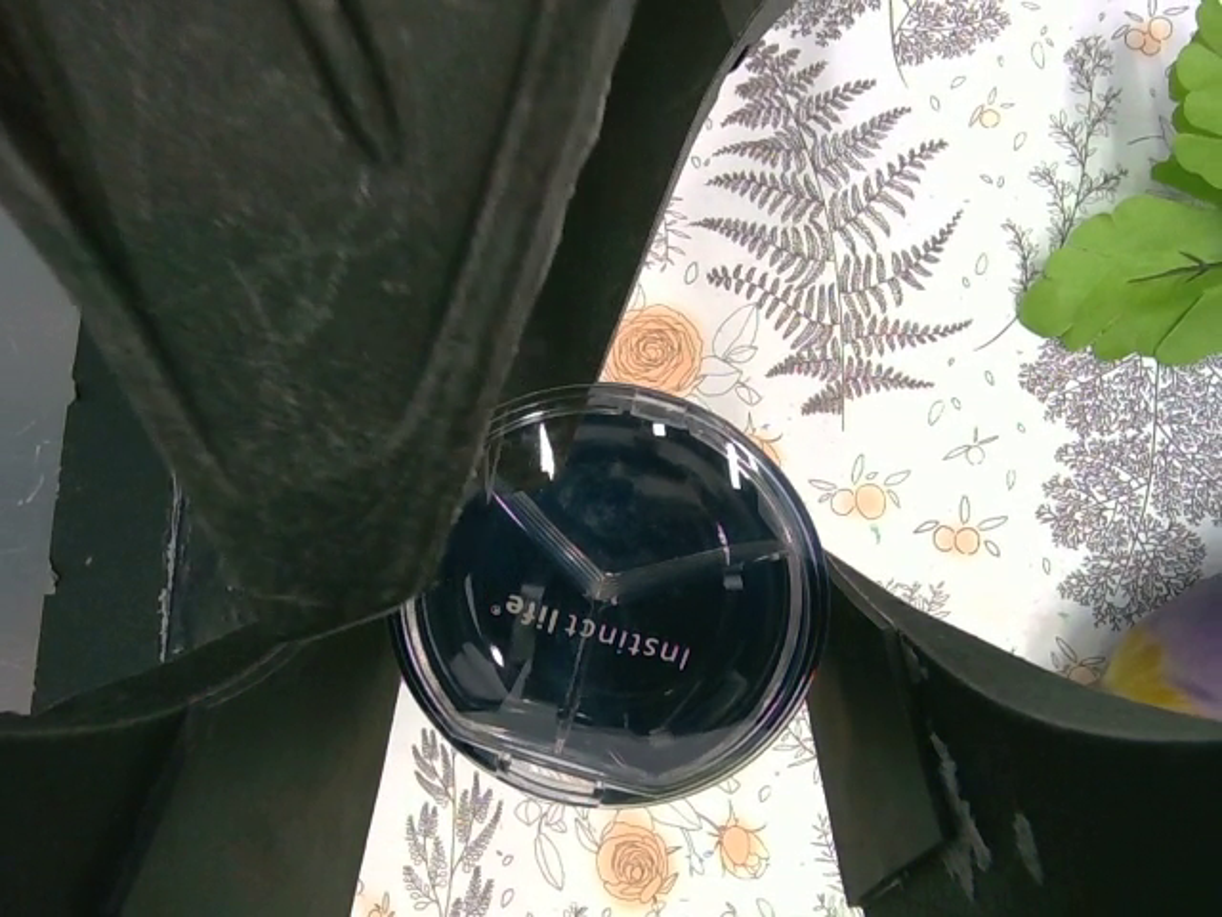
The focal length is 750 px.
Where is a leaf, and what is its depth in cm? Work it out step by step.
Position in the image: (1131, 285)
Endpoints: (1120, 205), (1120, 358)
Apparent size = 358 − 205 = 153 px
Actual size ≈ 5.3 cm
Distance from the camera = focal length × actual size ÷ apparent size = 750 × 5.3 ÷ 153 = 26.0 cm
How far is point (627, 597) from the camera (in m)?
0.13
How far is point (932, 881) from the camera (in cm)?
8.3
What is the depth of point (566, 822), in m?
0.27
